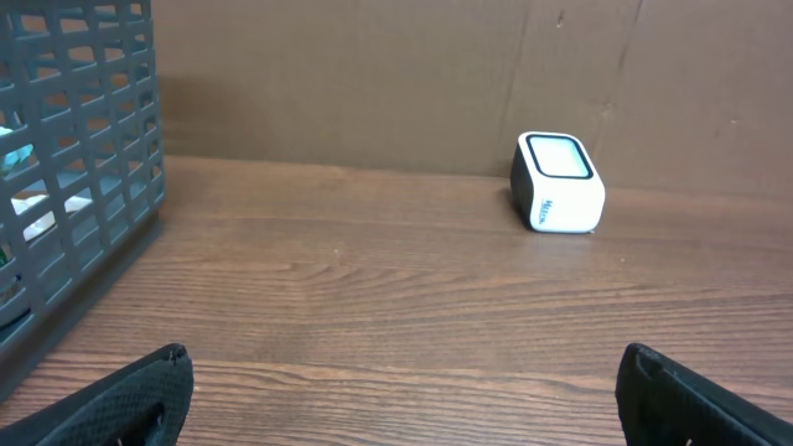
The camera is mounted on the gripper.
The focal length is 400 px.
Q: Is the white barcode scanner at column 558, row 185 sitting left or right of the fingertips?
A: For the white barcode scanner at column 558, row 185, it's right.
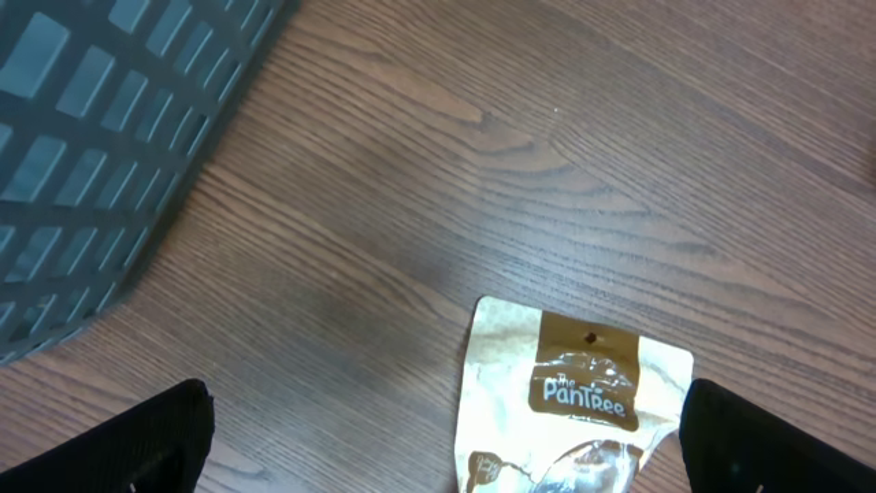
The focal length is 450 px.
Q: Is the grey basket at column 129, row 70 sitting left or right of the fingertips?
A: For the grey basket at column 129, row 70, it's left.
